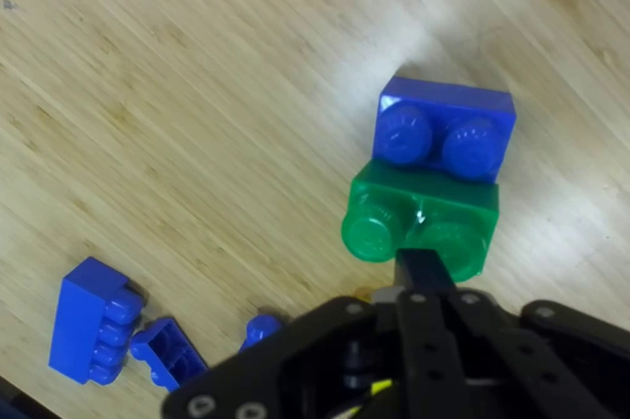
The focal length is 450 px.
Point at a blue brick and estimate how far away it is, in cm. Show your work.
Pixel: (100, 308)
Edge pixels: (57, 310), (130, 335)
Size in the image = sqrt((130 - 57)^2 + (335 - 310)^2) = 77 px
True size ≈ 6.1 cm
Depth = focal length * true size / size in the image = 450 * 6.1 / 77 = 35.6 cm
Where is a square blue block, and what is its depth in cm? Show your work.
Pixel: (444, 125)
Edge pixels: (376, 118), (508, 139)
Size in the image = sqrt((508 - 376)^2 + (139 - 118)^2) = 134 px
True size ≈ 6.0 cm
Depth = focal length * true size / size in the image = 450 * 6.0 / 134 = 20.1 cm
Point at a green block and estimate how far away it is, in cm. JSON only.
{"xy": [413, 209], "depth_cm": 19.7}
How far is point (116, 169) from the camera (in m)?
0.32
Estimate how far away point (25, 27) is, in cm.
28.6
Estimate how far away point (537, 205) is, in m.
0.26
